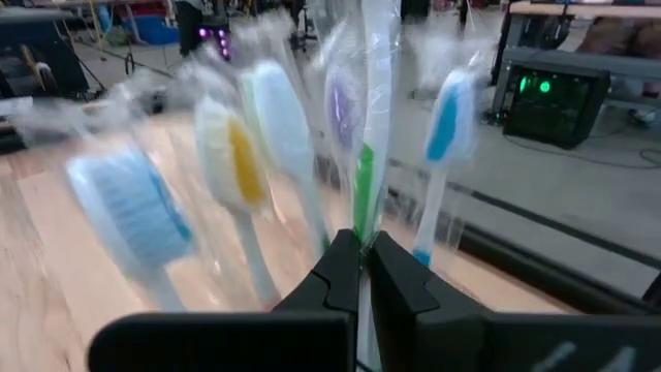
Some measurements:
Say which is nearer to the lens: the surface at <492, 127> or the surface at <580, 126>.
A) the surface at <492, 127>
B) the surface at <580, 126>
B) the surface at <580, 126>
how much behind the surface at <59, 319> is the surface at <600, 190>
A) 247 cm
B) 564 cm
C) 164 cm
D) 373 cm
C) 164 cm
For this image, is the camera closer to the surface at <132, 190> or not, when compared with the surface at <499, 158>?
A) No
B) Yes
B) Yes
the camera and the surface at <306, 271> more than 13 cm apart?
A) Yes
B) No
A) Yes
